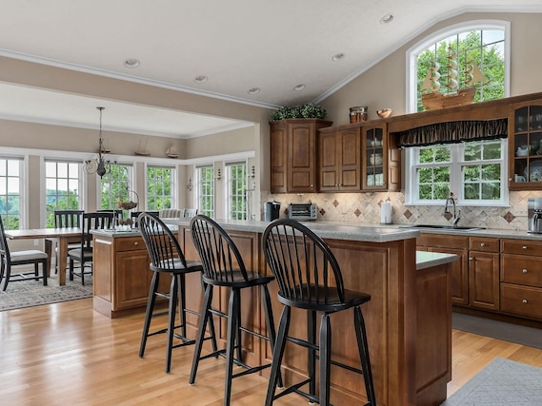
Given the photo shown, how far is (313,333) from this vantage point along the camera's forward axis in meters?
2.43

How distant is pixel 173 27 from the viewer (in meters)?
4.25

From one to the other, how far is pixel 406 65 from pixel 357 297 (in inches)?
168

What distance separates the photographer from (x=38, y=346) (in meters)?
3.52

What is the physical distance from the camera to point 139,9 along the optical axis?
12.7 feet

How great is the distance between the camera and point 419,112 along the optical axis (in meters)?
4.95

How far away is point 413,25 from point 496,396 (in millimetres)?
4248

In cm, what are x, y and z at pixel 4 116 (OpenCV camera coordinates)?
(-459, -149, 724)

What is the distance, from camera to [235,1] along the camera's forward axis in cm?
403

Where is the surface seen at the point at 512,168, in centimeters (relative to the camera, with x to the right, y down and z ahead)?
(244, -35, 418)

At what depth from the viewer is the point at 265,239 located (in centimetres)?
218

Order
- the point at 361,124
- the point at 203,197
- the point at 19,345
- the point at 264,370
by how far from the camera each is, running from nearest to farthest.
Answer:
the point at 264,370 → the point at 19,345 → the point at 361,124 → the point at 203,197

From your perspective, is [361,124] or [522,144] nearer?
[522,144]

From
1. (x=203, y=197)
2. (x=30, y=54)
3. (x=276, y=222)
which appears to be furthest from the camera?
(x=203, y=197)

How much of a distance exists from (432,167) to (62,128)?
259 inches

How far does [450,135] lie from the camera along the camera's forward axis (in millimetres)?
4768

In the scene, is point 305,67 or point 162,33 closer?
point 162,33

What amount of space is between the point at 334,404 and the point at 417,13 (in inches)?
173

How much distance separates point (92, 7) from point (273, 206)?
3.32 meters

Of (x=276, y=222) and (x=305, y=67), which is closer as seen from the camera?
(x=276, y=222)

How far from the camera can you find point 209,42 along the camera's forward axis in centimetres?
463

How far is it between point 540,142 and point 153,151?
739 centimetres

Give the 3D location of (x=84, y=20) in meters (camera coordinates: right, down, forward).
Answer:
(-1.73, -1.70, 3.90)
